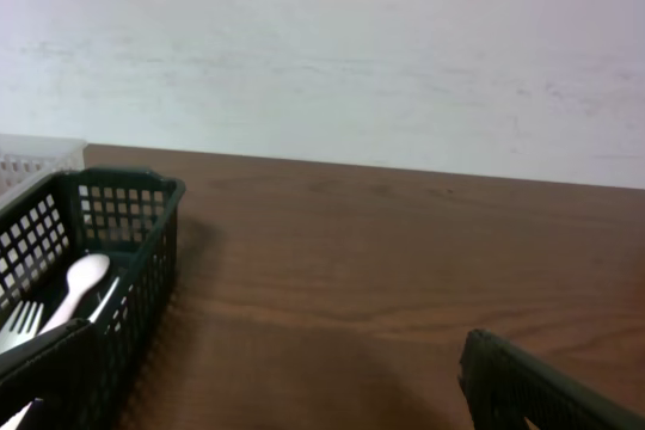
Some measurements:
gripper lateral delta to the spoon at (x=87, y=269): left 17.5 cm
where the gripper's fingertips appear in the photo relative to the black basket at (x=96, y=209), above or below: below
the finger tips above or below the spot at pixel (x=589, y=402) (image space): above
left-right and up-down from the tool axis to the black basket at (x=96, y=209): left 17.6 cm / down 8.0 cm
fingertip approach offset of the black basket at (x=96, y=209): 26.6 cm
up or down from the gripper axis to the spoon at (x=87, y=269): down
